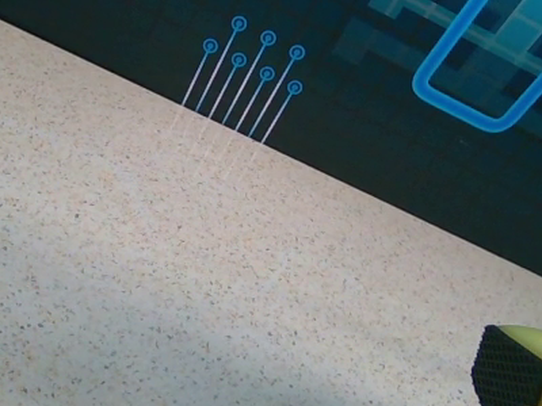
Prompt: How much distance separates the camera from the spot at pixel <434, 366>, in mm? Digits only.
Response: 525

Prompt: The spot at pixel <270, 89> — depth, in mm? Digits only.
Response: 628

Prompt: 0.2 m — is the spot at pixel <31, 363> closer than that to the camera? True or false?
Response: false

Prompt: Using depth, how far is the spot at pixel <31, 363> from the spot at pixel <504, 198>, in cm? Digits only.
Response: 58.5

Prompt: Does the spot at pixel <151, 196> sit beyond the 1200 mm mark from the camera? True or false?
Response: false

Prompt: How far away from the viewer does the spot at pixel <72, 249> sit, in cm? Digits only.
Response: 41.1

